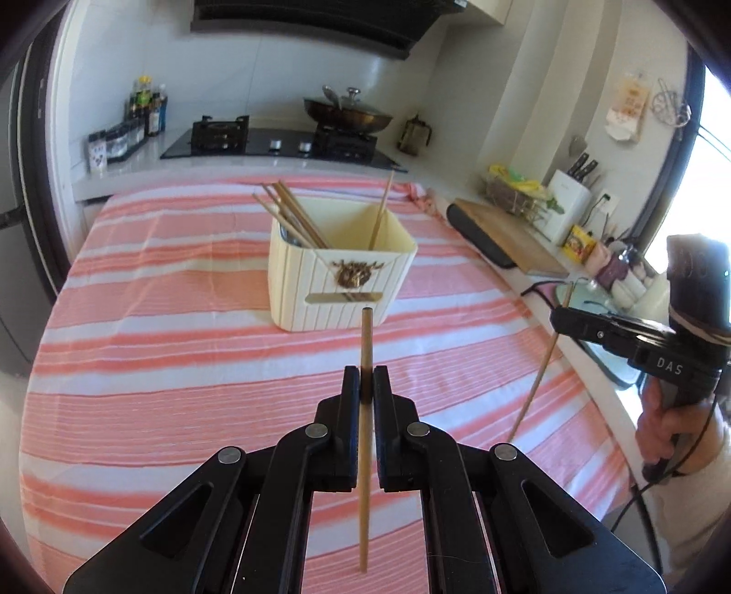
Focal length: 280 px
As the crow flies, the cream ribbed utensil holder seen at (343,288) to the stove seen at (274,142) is 0.601 metres.
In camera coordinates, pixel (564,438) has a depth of 0.314 metres.
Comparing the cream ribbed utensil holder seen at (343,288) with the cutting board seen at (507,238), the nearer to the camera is the cream ribbed utensil holder.
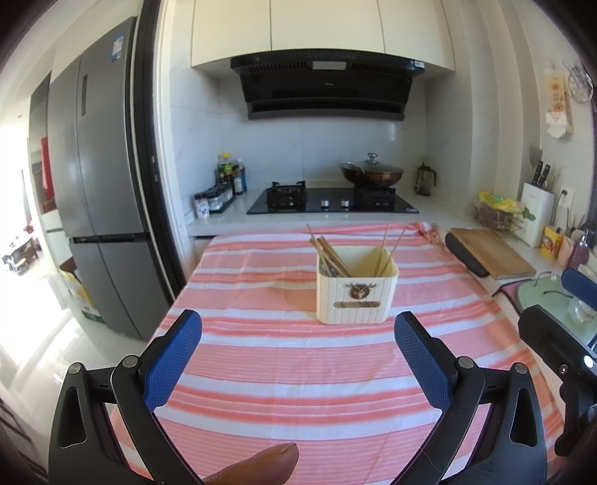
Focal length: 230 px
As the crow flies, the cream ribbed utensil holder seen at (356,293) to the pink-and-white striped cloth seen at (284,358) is 0.185 metres.
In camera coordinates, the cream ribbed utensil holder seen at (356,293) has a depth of 0.421 metres.
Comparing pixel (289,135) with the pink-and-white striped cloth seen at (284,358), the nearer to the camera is the pink-and-white striped cloth seen at (284,358).
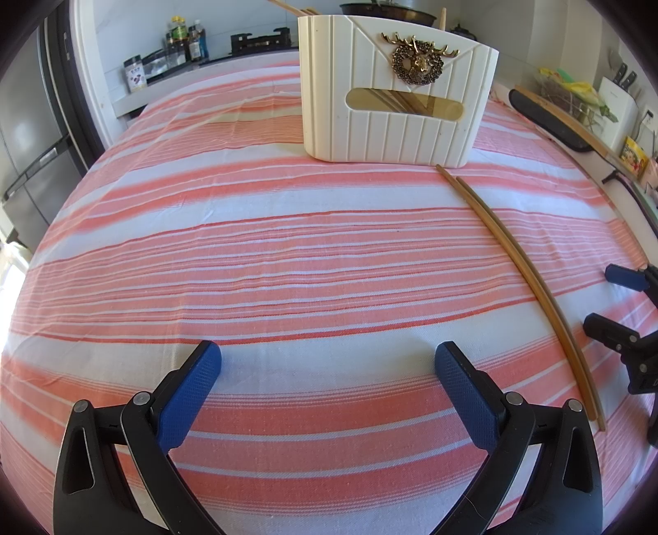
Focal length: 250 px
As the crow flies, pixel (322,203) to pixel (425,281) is 0.083 metres.
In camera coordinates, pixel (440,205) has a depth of 0.167 metres.
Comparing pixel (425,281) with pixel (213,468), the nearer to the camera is pixel (213,468).
